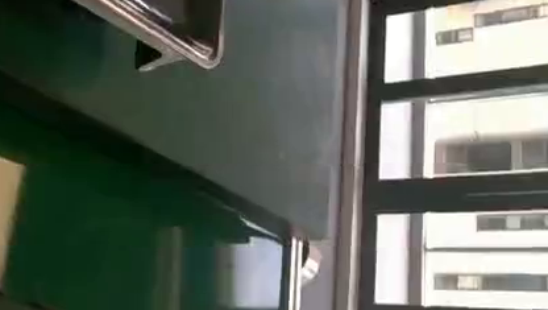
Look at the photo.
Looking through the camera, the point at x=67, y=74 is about 0.349 meters away.
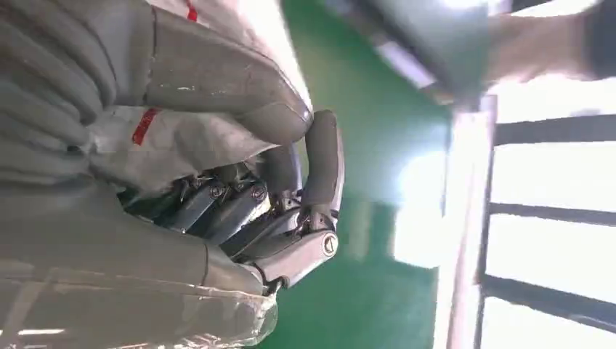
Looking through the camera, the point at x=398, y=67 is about 0.483 meters away.
